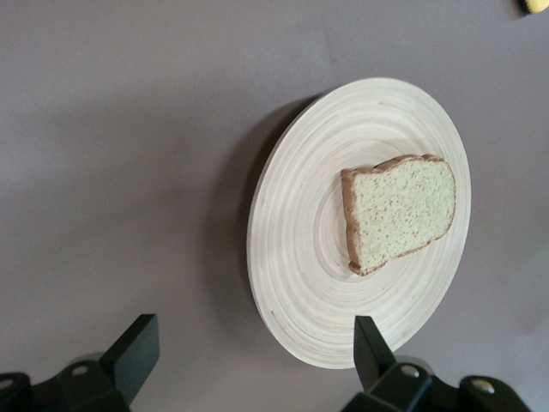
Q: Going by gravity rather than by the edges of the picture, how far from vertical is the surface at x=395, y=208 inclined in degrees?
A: Around 83°.
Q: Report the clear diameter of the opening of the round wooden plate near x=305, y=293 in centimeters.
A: Around 28.4 centimeters.
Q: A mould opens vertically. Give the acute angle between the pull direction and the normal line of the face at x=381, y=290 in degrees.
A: Around 14°.
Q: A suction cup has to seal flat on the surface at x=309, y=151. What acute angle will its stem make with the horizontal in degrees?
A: Around 69°.
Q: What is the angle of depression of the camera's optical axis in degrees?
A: Around 60°.
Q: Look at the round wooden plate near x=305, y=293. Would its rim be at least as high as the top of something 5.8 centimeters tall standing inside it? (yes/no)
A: No.
